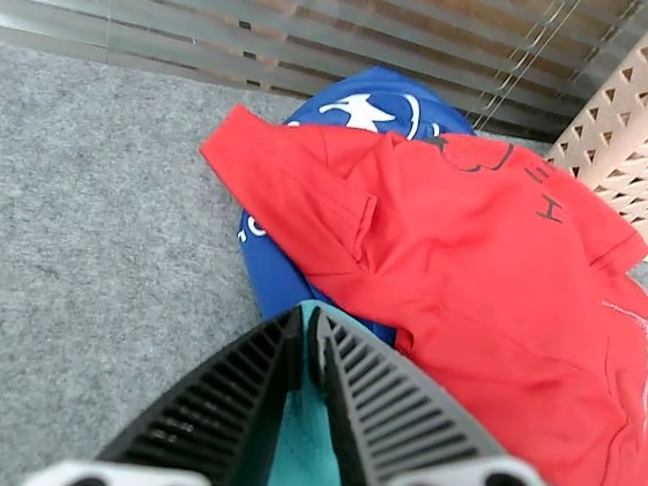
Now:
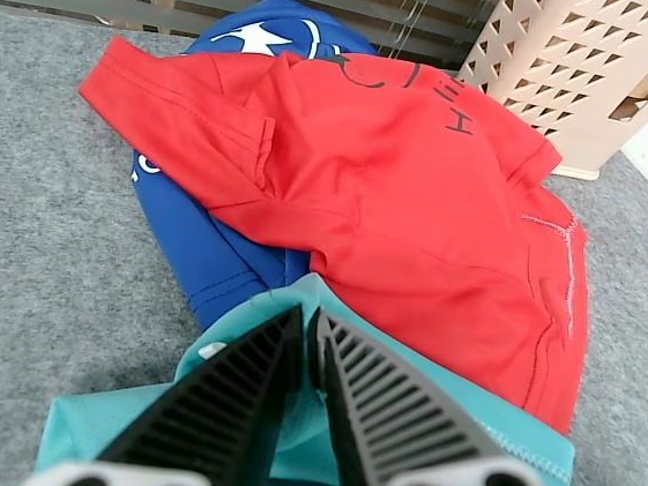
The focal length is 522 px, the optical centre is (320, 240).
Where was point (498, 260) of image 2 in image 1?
[579, 354]
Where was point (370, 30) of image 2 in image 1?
[461, 96]
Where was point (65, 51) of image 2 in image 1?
[188, 108]
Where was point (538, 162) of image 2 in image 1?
[625, 252]
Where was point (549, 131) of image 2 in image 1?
[637, 218]
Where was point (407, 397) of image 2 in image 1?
on the gripper
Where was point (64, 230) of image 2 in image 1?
[178, 280]
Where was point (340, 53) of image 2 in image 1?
[439, 134]
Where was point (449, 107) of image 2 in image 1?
[541, 193]
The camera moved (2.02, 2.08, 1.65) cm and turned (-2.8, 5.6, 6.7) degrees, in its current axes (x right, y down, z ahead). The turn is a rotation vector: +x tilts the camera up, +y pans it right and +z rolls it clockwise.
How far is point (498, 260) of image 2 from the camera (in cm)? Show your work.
In image 1: (579, 354)
Lens distortion: small
With the camera's turn undone = (579, 354) rotated by (2.8, -5.6, -6.7) degrees = (526, 297)
Parallax in y = 297 - 260 = 37 px
Pixels from centre = 297 - 240 = 57 px
Depth = (focal length * move down - pixels from centre * move ahead) / parallax = (522 * 2.08 - 57 * 1.65) / 37 = (1085.76 - 94.05) / 37 = 991.71 / 37 = 26.8 cm
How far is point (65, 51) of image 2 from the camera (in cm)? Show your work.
In image 1: (188, 108)
Lens distortion: small
With the camera's turn undone = (188, 108) rotated by (2.8, -5.6, -6.7) degrees = (113, 96)
Parallax in x = 113 - 65 = 48 px
Pixels from centre = 113 - 320 = -207 px
Depth = (focal length * move right - pixels from centre * move ahead) / parallax = (522 * 2.02 - (-207) * 1.65) / 48 = (1054.44 - (-341.55)) / 48 = 1395.99 / 48 = 29.1 cm
